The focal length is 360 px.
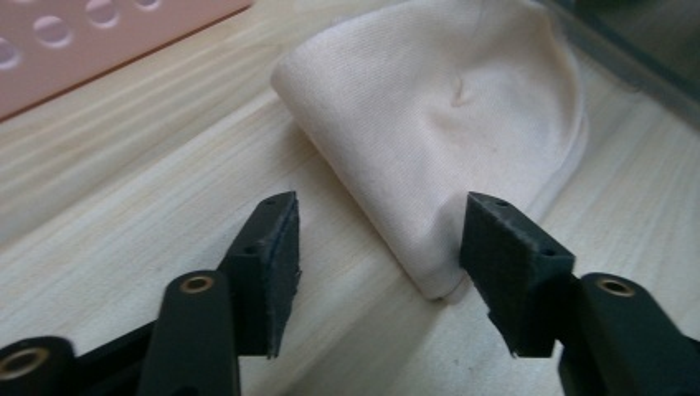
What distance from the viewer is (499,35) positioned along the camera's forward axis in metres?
0.12

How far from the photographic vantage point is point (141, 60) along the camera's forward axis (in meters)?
0.13

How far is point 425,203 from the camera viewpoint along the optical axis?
0.320ft

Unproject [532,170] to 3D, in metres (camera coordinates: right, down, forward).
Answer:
(0.061, -0.009, 0.119)

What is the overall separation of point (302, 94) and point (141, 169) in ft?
0.22

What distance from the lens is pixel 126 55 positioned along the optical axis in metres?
0.13

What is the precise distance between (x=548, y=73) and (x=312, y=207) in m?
0.10

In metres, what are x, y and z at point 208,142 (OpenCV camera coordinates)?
(-0.049, -0.019, 0.124)

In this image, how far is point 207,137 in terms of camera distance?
0.408 ft

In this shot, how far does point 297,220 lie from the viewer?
92mm

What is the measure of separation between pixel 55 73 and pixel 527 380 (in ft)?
0.57

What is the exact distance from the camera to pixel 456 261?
0.10 metres

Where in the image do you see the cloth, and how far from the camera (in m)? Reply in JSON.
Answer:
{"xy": [446, 124], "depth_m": 0.109}

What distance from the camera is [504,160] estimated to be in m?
0.12

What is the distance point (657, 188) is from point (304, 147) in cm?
13.8

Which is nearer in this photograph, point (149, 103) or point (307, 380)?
point (307, 380)

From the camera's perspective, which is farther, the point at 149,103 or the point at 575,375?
the point at 149,103

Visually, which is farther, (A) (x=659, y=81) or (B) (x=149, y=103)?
(A) (x=659, y=81)
